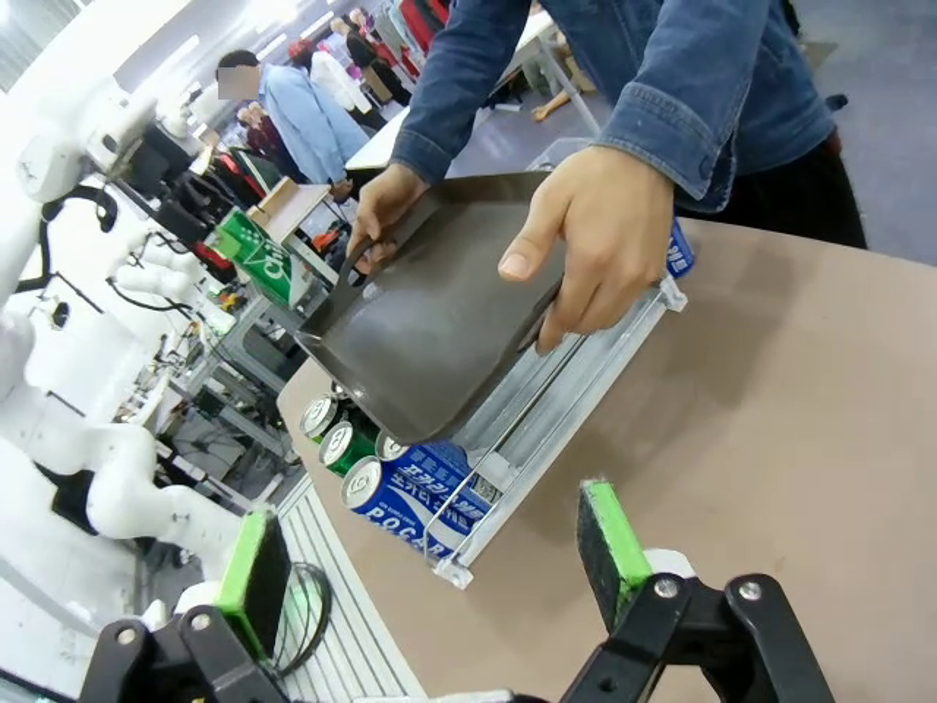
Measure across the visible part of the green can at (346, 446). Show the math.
Physical size: about 4.7 cm
Endpoints: (326, 467), (359, 434)
Size in pixels = sqrt((359 - 326)^2 + (467 - 434)^2) = 47 px
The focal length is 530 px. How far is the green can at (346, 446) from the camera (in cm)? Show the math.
Depth = focal length * physical size / size in pixels = 530 * 4.7 / 47 = 53.0 cm
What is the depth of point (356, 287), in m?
0.672
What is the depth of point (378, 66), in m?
3.825
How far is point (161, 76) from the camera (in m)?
3.444
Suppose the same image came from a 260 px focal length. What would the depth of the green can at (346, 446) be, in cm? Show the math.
Depth = focal length * physical size / size in pixels = 260 * 4.7 / 47 = 26.0 cm
